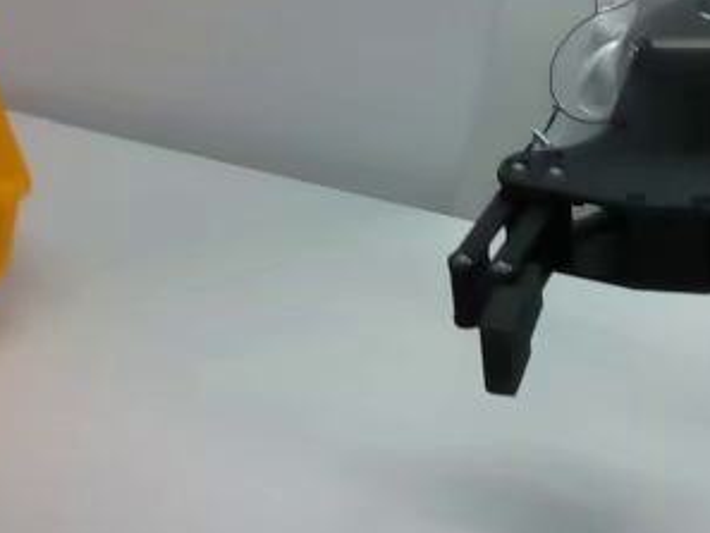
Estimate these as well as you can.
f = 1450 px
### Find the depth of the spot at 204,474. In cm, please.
49.9

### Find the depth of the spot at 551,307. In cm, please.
71.6

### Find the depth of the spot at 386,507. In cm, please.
50.3

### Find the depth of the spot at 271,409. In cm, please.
55.5

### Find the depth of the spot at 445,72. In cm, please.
84.6

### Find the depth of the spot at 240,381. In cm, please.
57.2

